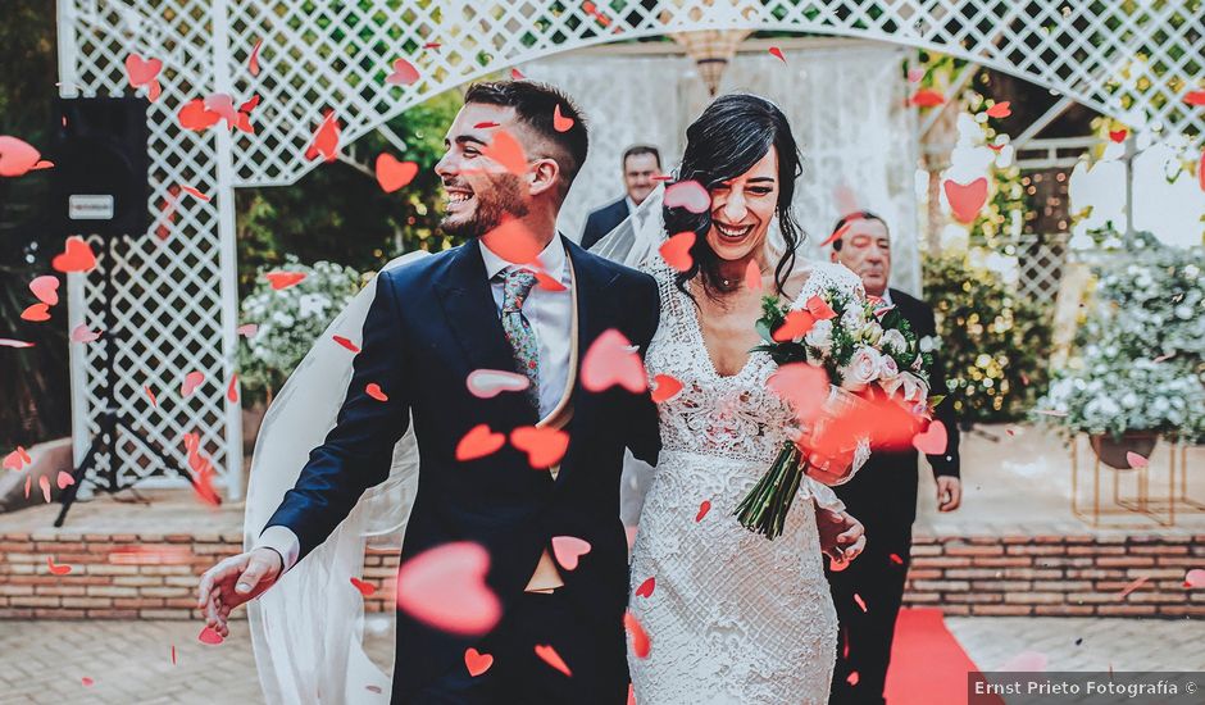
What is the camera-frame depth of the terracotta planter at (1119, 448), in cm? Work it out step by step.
Opposite edges: (1089, 442), (1158, 436)
Physical size across the view ≈ 38.6 cm
Apparent size = √((1158 − 1089)² + (442 − 436)²) = 69 px
Focal length ≈ 1200 px
Depth = focal length × physical size ÷ apparent size = 1200 × 38.6 ÷ 69 = 671.3 cm
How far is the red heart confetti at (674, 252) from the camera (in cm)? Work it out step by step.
Opposite edges: (679, 233), (679, 272)
Physical size across the view ≈ 9.6 cm
Apparent size = 272 − 233 = 39 px
Depth = focal length × physical size ÷ apparent size = 1200 × 9.6 ÷ 39 = 295.4 cm
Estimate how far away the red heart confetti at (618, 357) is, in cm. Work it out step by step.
Opposite edges: (580, 372), (646, 372)
Physical size across the view ≈ 14.4 cm
Apparent size = 646 − 580 = 66 px
Depth = focal length × physical size ÷ apparent size = 1200 × 14.4 ÷ 66 = 261.8 cm
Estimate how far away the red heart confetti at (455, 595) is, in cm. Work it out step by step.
Opposite edges: (396, 603), (501, 603)
Physical size across the view ≈ 20.8 cm
Apparent size = 501 − 396 = 105 px
Depth = focal length × physical size ÷ apparent size = 1200 × 20.8 ÷ 105 = 237.7 cm
